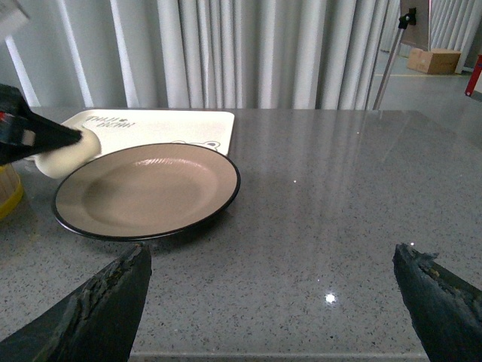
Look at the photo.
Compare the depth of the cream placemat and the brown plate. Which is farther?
cream placemat
